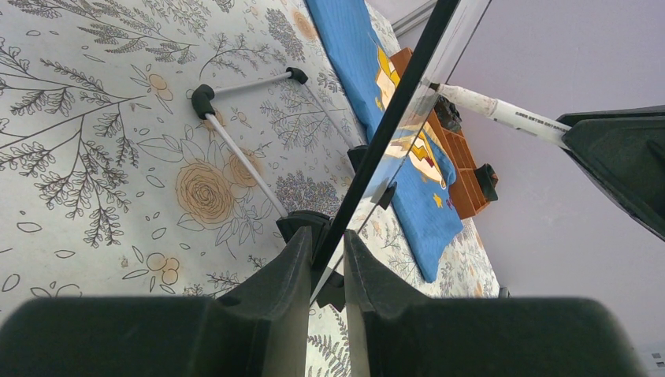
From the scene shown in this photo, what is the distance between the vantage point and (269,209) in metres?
0.241

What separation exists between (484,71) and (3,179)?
908mm

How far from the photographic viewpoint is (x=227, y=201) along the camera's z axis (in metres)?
0.212

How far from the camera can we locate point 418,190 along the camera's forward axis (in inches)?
19.63

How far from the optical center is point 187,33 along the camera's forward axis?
0.782ft

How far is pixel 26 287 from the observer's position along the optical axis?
0.121 metres

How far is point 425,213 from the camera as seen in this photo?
18.86 inches

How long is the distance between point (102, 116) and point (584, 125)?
0.765ft

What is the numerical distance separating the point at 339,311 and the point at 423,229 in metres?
0.224

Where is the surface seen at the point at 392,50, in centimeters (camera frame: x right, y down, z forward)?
(13.6, -31.0, 76.4)

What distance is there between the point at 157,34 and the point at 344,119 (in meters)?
0.229

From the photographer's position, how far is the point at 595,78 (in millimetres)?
729

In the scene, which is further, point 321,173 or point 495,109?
point 321,173

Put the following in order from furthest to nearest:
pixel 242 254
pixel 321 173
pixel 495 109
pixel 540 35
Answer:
pixel 540 35
pixel 321 173
pixel 242 254
pixel 495 109

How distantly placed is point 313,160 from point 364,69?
251mm

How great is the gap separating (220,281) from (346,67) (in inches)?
13.51

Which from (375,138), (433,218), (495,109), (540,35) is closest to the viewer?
(375,138)

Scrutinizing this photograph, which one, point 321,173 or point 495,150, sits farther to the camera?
point 495,150

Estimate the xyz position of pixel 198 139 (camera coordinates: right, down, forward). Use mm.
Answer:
(-84, -30, 211)

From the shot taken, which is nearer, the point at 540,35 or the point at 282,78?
the point at 282,78

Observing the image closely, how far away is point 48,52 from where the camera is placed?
158 mm

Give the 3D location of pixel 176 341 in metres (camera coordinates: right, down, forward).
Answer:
(-0.014, 0.014, 0.030)

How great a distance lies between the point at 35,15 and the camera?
15.9 centimetres
